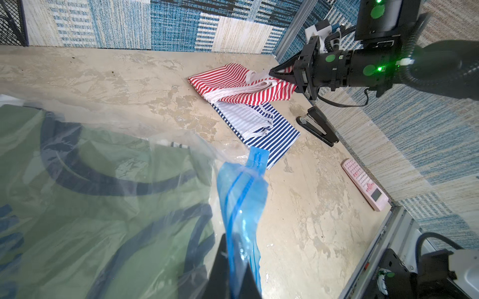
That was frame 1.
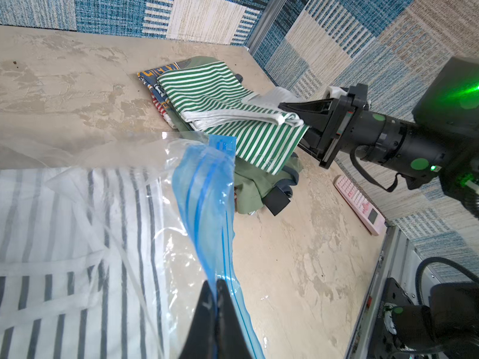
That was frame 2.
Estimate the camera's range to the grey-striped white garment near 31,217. about 6.9 in
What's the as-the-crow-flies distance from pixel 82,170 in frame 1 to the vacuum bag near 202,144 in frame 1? about 7.9 in
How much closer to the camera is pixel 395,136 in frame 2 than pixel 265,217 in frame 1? 2.9 in
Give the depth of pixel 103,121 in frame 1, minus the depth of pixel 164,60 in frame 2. -4.9 in
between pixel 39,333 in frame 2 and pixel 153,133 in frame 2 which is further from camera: pixel 153,133 in frame 2
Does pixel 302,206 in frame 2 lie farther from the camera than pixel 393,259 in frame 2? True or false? false
